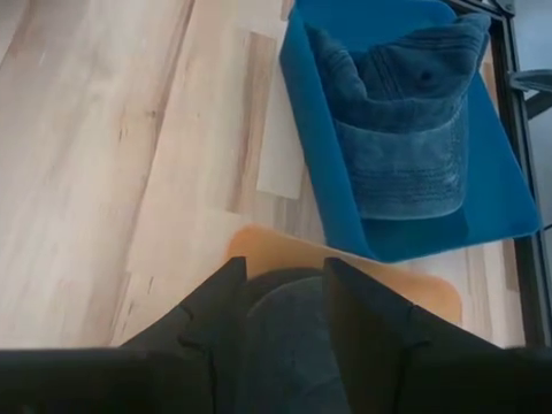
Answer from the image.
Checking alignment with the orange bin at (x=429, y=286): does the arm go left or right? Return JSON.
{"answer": "right"}
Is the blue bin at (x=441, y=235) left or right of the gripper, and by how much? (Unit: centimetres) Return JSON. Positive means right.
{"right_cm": 17.7}
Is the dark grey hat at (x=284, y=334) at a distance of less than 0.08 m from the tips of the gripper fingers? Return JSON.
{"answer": false}
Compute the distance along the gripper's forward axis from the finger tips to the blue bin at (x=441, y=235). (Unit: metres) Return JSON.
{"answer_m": 0.245}
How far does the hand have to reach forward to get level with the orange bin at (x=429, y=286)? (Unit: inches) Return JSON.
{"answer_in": 5.9}
